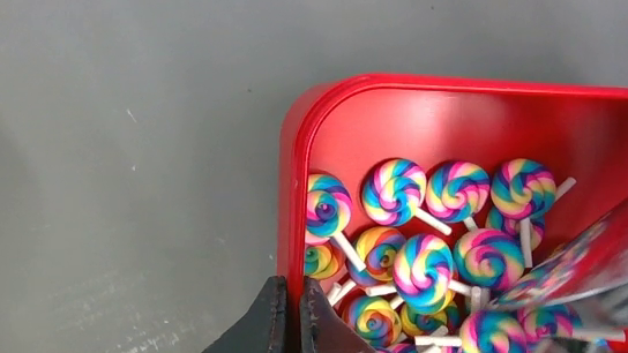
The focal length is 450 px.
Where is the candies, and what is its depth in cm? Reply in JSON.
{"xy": [425, 271], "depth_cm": 18.6}
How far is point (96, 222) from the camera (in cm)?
20.3
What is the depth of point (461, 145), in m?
0.185
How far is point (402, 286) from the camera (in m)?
0.186
